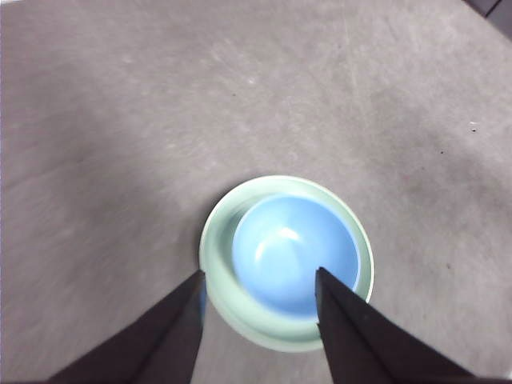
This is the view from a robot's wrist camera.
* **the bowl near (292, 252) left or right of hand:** Right.
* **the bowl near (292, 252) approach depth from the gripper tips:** 0.275 m.
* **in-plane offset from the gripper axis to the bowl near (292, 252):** 0.035 m to the right; 0.147 m down.
